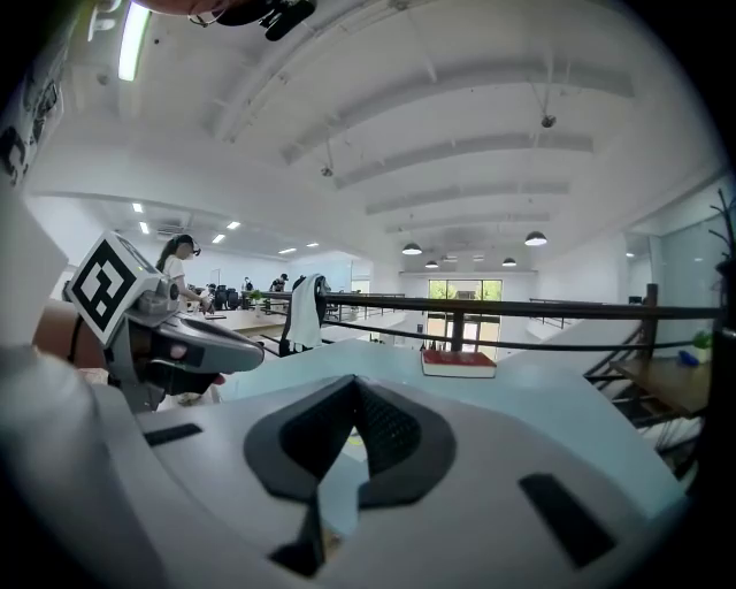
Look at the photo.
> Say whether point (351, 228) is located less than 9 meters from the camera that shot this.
yes
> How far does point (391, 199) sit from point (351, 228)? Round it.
around 1.4 meters
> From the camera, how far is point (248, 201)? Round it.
around 2.5 meters
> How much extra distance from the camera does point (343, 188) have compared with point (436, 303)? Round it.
around 2.8 meters
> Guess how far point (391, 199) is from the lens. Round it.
around 4.6 meters
